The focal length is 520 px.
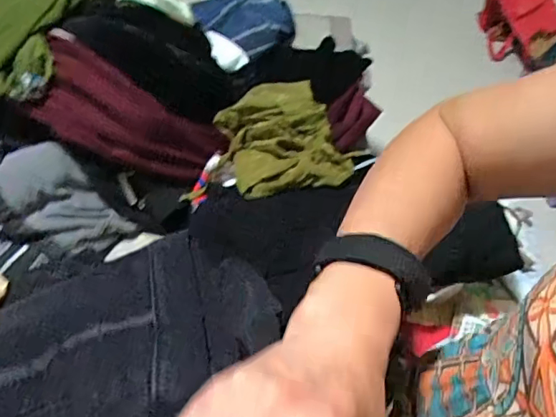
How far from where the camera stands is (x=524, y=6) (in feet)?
7.032

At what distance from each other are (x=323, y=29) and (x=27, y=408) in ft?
3.495

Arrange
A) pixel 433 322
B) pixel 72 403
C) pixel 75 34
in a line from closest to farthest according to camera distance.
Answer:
pixel 72 403 → pixel 75 34 → pixel 433 322

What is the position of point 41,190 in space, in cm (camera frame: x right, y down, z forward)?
(-35.2, -2.7, 77.0)

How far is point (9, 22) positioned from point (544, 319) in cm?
80.3

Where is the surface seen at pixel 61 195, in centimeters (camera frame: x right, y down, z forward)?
(-32.9, -1.9, 78.8)

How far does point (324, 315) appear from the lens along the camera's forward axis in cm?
25.4

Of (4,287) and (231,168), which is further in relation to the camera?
(231,168)

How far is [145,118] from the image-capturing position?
2.494 ft

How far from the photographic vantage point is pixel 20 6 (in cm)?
77.9

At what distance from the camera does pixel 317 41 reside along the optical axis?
113.9 centimetres

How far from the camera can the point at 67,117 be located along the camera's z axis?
0.762m

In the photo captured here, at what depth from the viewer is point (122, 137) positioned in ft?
2.546

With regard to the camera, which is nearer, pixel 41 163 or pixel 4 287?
pixel 4 287

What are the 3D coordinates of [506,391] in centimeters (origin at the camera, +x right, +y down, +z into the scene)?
(10.4, 8.4, 23.7)

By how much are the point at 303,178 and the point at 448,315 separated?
0.392 m

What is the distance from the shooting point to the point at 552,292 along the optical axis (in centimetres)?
22.7

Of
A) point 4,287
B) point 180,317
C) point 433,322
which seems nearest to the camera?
point 180,317

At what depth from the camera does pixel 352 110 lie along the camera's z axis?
0.939 m

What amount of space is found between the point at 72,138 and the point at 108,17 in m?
0.198

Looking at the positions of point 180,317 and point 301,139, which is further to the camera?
point 301,139

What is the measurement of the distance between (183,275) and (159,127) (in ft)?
1.659

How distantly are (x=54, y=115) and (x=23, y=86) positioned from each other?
5.7cm
